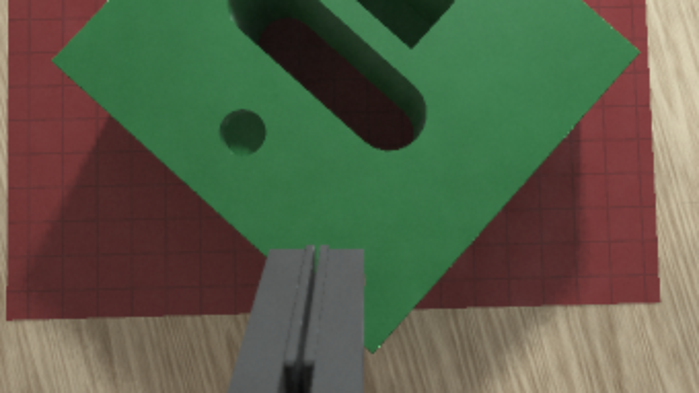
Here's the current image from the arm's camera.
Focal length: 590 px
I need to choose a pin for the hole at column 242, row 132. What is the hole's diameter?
20 millimetres.
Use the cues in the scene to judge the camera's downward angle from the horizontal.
88°.
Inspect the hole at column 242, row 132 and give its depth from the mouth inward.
10 millimetres.
